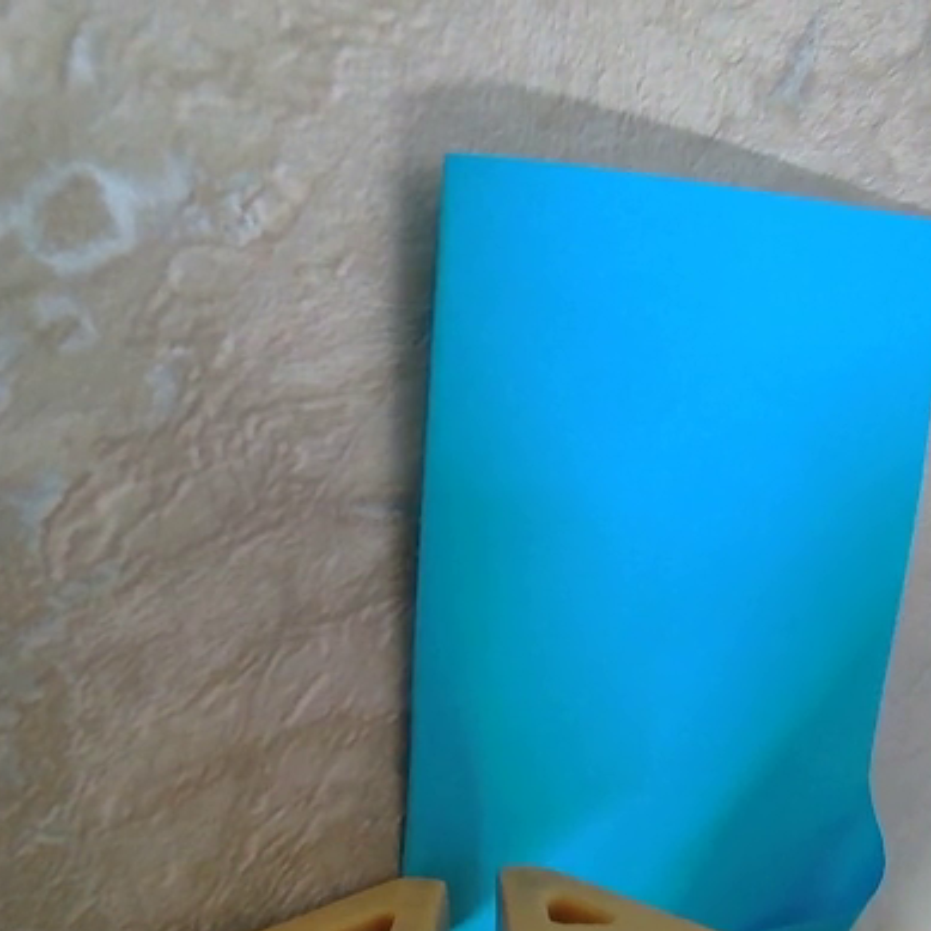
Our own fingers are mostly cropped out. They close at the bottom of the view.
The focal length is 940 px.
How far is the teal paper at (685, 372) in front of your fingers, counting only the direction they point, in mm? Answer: About 25 millimeters, forward only.
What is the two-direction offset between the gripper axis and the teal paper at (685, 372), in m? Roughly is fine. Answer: Move 0.02 meters to the right and 0.05 meters up.
